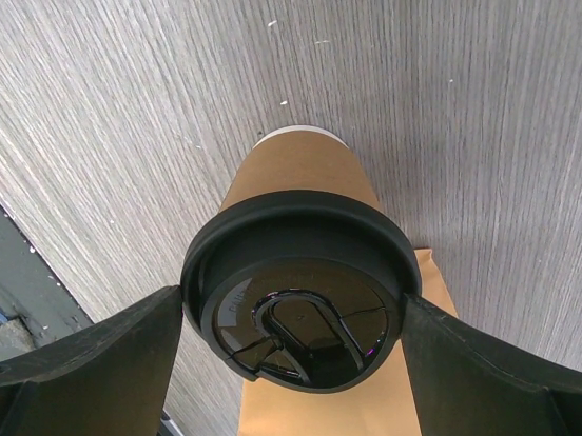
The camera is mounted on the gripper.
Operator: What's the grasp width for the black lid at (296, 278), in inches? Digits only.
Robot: 2.9
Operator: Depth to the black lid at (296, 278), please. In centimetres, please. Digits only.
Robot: 13.1
